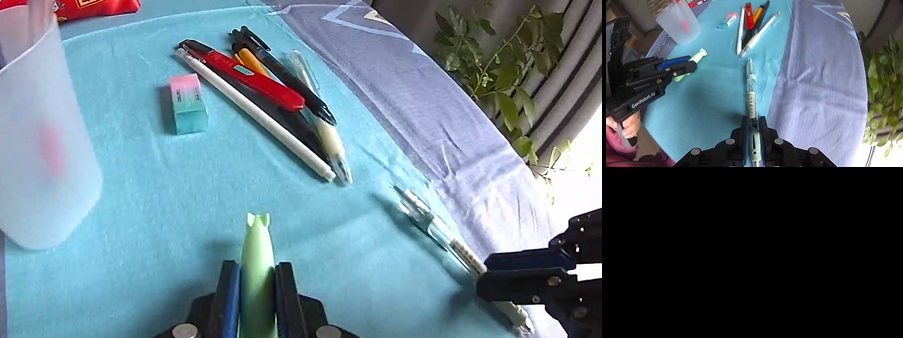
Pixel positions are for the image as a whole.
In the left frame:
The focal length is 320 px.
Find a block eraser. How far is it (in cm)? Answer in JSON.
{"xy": [185, 104], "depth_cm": 18.3}
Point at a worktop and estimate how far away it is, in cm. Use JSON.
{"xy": [167, 216], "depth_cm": 15.2}
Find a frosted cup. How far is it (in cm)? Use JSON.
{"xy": [0, 133], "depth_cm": 7.7}
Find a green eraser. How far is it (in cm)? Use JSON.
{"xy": [257, 288], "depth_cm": 11.1}
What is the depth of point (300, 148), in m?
0.181
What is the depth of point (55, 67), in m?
0.091
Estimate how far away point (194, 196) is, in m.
0.161
